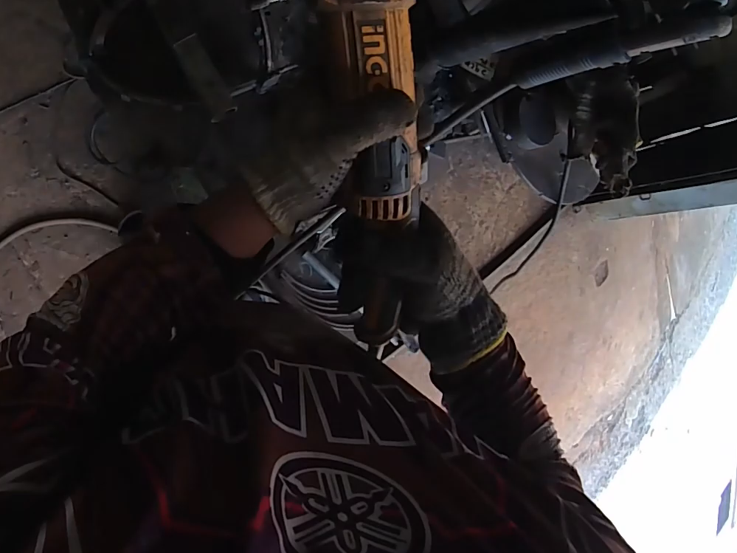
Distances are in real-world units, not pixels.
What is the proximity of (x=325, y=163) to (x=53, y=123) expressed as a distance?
4.391 feet

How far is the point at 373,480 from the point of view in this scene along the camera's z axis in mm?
240

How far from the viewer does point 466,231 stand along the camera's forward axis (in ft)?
5.215

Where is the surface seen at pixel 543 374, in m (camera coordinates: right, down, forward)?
(0.820, 0.448, 1.950)

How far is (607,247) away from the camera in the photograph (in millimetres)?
1944

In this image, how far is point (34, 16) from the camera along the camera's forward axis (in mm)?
1128

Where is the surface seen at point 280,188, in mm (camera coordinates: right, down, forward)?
(-58, -59, 296)

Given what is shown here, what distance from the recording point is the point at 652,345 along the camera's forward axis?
8.292 feet

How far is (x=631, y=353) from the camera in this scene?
2348mm

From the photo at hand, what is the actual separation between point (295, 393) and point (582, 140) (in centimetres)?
48.0

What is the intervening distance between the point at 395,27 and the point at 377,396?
0.253 m

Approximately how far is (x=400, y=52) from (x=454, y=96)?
1.303ft

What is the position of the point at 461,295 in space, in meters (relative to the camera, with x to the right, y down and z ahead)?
(0.075, 0.016, 0.362)

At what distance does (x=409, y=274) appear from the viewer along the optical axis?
349 millimetres

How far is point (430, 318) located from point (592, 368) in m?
2.146

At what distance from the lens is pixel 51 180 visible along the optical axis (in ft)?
3.702

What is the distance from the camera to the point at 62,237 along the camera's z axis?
3.777ft
